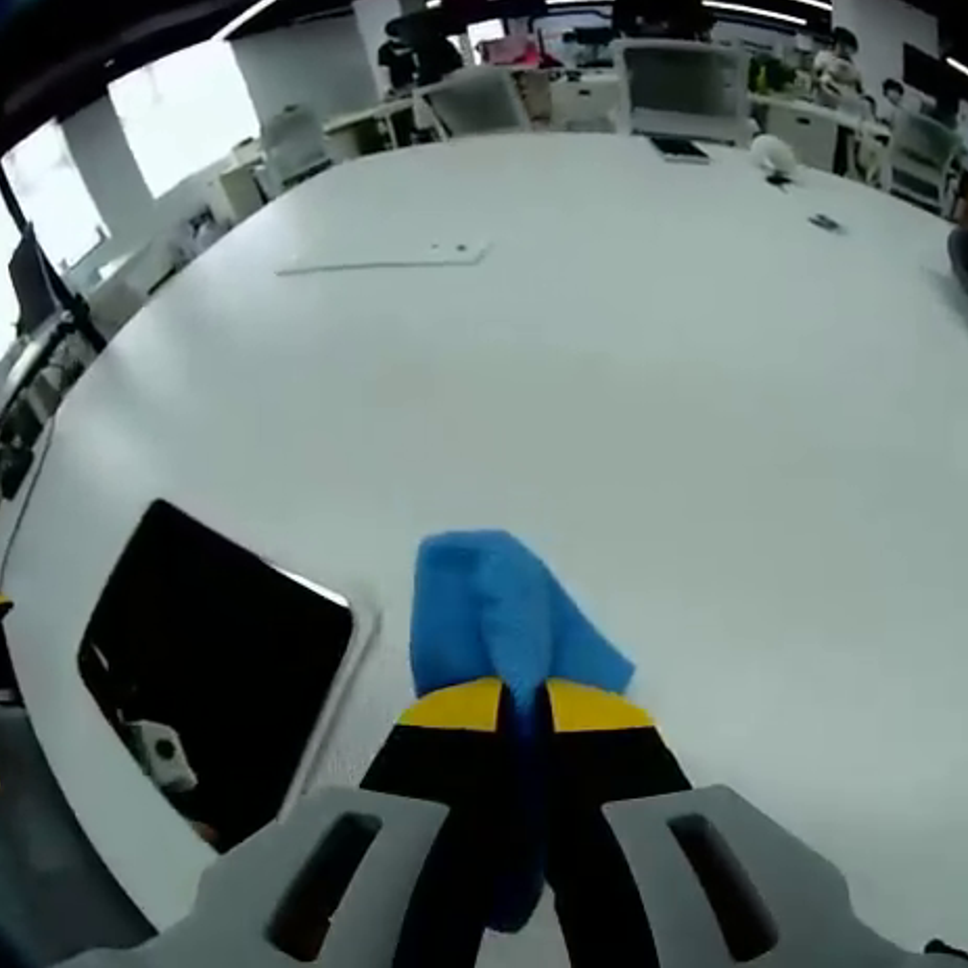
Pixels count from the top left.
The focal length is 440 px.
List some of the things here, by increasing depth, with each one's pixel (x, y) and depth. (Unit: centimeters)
- white round object: [768, 151]; 45.5 cm
- black smartphone: [674, 149]; 52.6 cm
- gray office chair: [293, 141]; 244.3 cm

